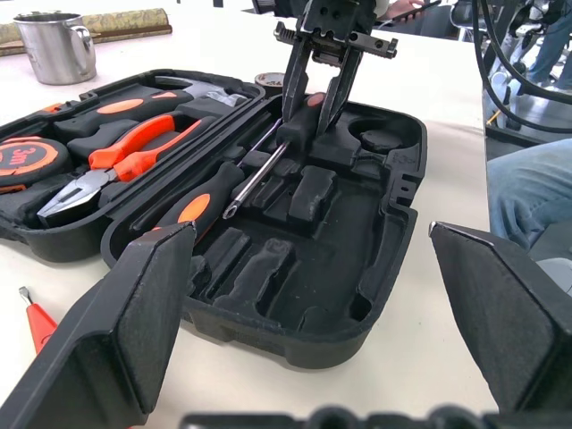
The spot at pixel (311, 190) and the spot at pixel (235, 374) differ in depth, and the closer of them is the spot at pixel (235, 374).
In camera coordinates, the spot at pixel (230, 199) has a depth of 21.9 cm.
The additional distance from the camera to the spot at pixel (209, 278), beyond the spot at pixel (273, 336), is 3.0 cm.
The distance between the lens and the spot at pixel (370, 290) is 15.7 cm.
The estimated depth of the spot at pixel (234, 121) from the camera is 28.3 cm.
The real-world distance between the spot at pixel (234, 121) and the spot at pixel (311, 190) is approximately 10.4 cm.
